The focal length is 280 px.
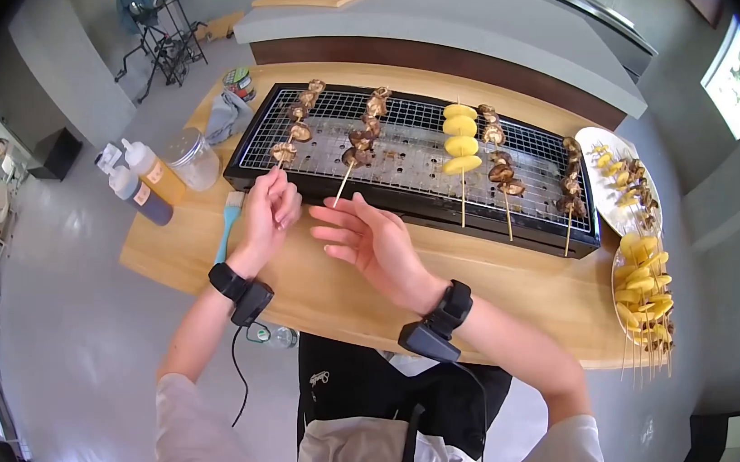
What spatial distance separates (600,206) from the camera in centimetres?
39.8

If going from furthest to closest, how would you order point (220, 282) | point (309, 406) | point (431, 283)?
point (309, 406) > point (220, 282) > point (431, 283)

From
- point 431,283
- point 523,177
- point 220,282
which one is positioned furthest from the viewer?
point 523,177

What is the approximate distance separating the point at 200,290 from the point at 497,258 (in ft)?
1.51

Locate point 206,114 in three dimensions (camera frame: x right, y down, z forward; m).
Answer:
(-0.387, -0.284, 0.539)

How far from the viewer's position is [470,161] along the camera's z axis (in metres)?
0.35

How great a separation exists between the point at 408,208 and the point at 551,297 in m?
0.26

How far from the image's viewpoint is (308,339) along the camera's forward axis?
545mm

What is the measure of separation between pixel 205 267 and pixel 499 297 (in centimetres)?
45.4

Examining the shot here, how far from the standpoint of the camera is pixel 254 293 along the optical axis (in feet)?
1.14

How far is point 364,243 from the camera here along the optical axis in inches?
13.39

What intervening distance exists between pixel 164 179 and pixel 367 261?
40.5cm

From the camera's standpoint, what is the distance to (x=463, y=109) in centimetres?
37.8

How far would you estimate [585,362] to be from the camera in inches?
11.41

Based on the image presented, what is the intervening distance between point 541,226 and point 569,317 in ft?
0.52

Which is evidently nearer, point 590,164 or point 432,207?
point 432,207

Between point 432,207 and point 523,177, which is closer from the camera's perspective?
point 432,207

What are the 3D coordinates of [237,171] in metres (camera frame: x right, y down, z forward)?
(-0.212, -0.097, 0.404)

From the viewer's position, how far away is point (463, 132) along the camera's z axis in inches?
15.06

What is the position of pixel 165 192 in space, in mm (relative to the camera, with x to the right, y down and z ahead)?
(-391, -80, 427)

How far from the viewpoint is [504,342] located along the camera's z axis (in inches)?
11.06

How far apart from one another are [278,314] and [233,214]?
0.19m
